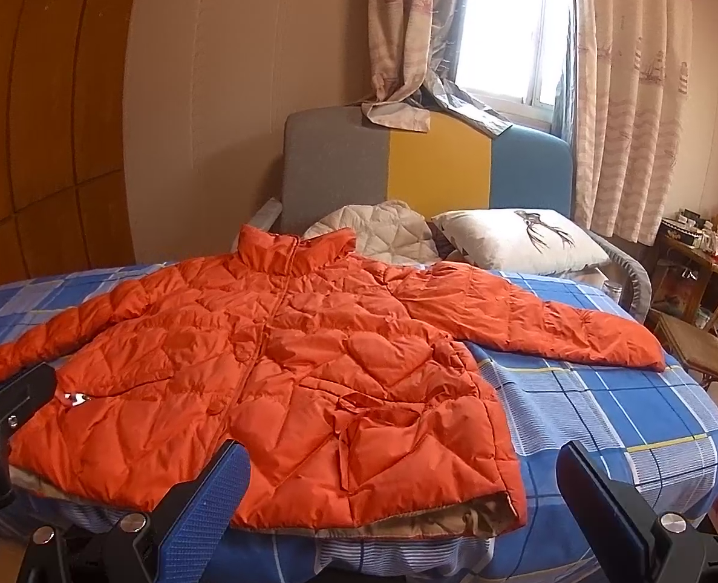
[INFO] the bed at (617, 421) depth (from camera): 13.9 inches
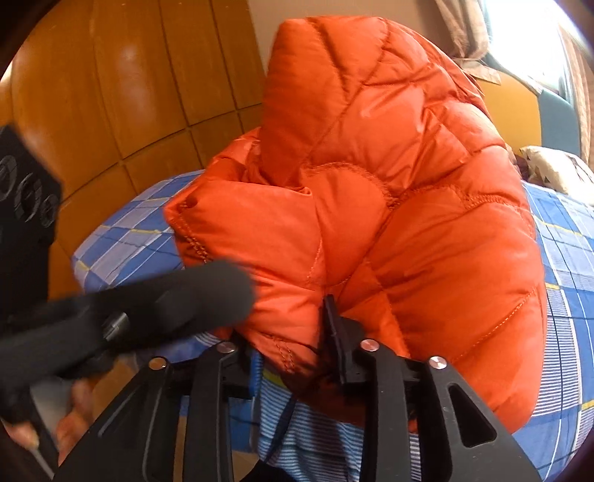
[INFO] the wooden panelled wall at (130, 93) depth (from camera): 23.6 inches
